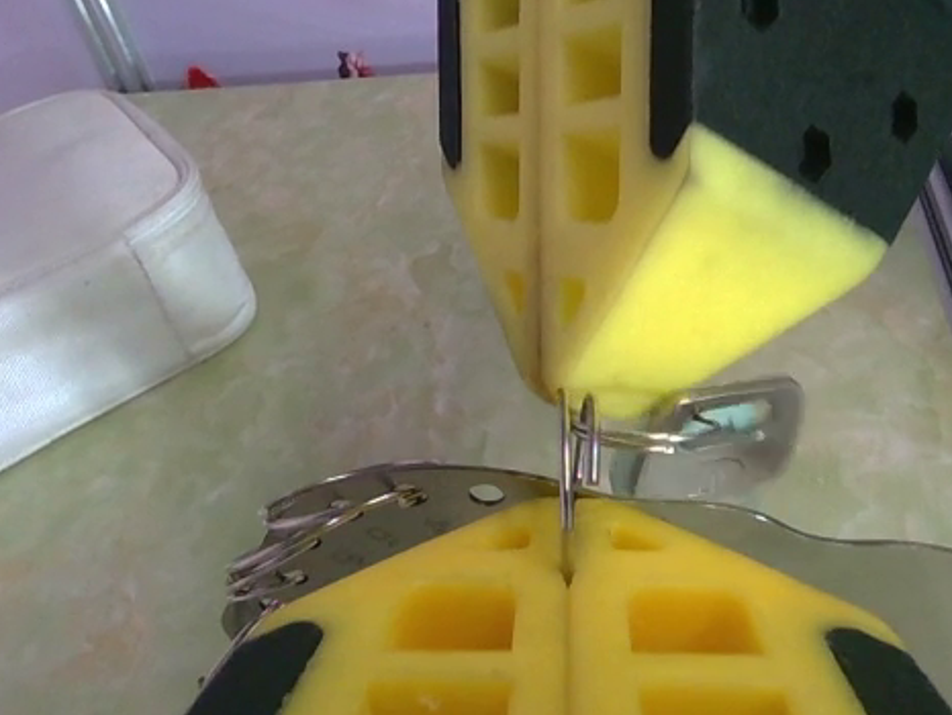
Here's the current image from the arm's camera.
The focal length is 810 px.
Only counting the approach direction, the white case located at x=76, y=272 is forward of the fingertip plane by 252 millimetres.
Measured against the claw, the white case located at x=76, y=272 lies left.
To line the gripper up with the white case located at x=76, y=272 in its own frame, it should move 237 millimetres to the left and 127 millimetres down.
